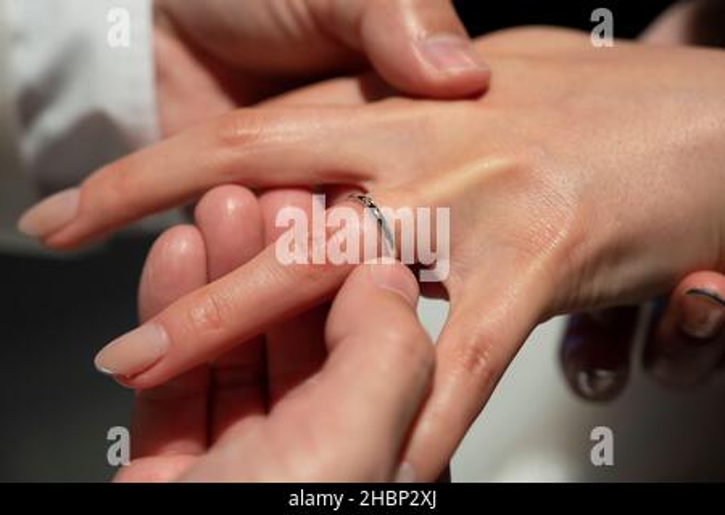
Measured from the camera, the spot at pixel [448, 66] is 26.3 cm away.
The z-distance from the camera to the ring at pixel [377, 218] is 24.6 cm.
From where the picture was taken, the spot at pixel [437, 425] is about 22.1 cm away.
From where the picture was taken, the spot at pixel [709, 0] is about 33.8 cm away.
The spot at pixel [633, 364] sits 31.2 cm from the camera.
